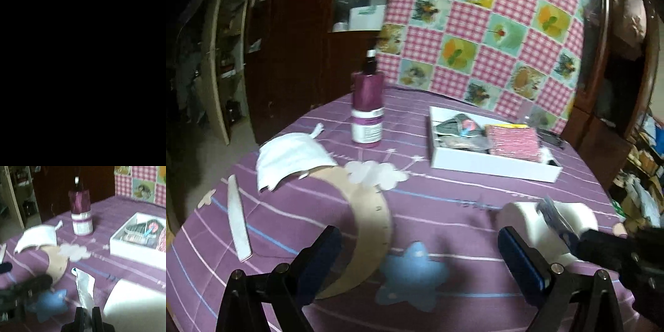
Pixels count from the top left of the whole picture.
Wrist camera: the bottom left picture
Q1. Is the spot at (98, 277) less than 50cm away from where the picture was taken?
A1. Yes.

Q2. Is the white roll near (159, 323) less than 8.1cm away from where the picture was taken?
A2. No.

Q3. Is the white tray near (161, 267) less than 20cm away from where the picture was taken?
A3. No.

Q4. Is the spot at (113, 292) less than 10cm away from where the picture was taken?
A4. No.

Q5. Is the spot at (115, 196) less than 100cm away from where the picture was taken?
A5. Yes.

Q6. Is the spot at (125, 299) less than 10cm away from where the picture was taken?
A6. No.

